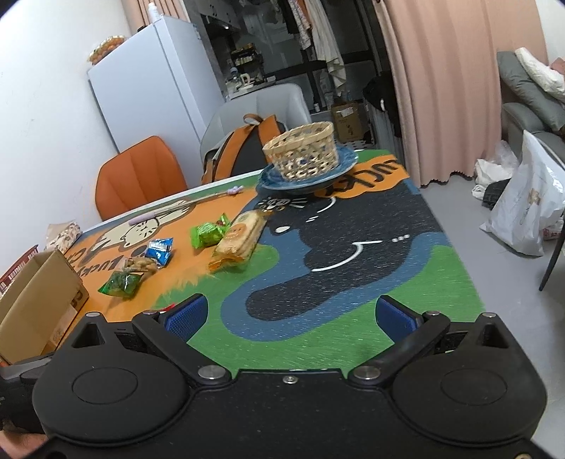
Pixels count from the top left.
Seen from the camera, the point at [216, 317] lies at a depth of 24 cm.
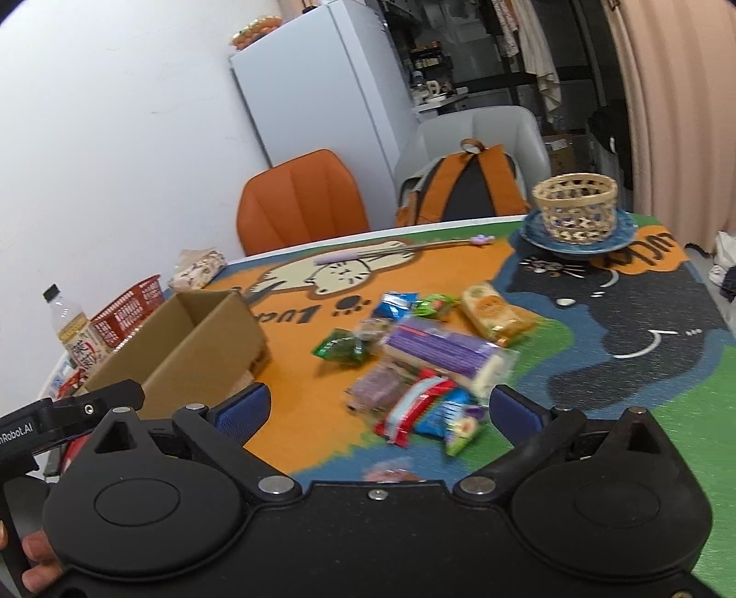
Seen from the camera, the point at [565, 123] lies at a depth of 245 cm.
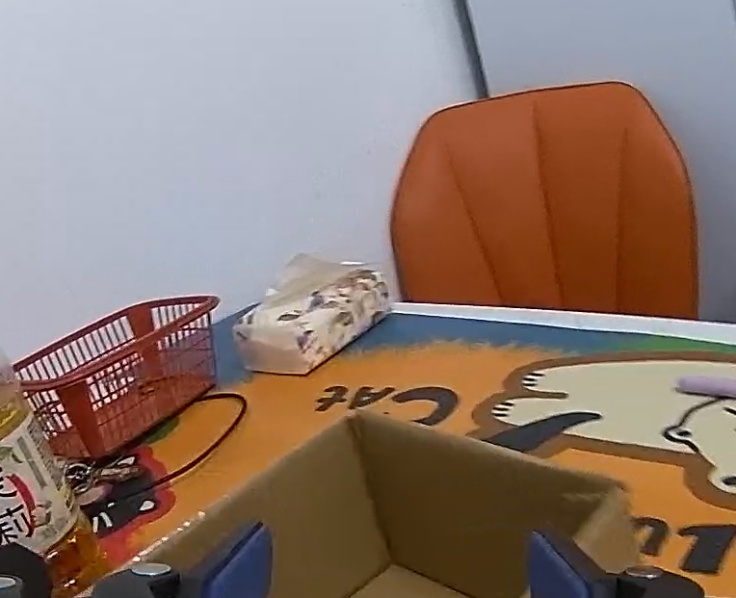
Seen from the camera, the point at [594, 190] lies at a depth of 108 cm.
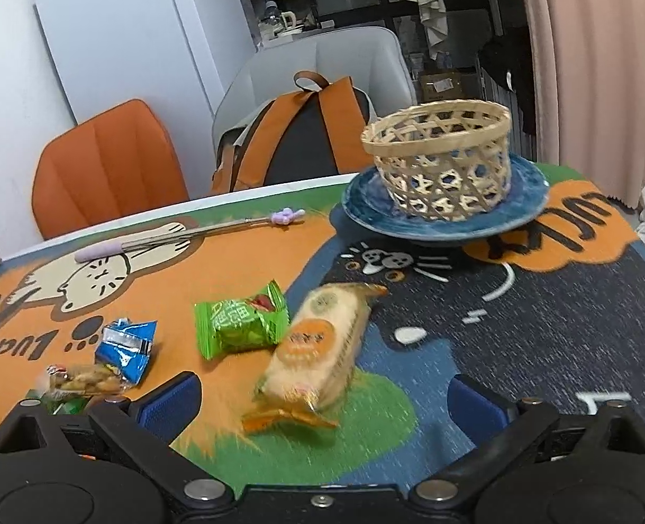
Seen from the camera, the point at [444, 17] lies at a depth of 198 cm.
